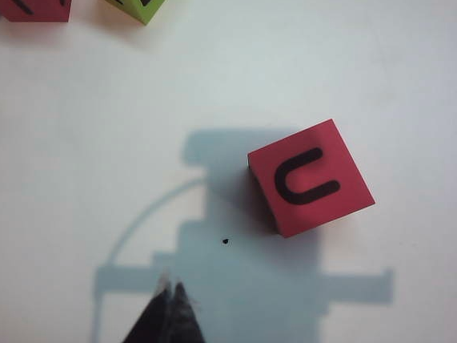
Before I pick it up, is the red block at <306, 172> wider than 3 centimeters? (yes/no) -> yes
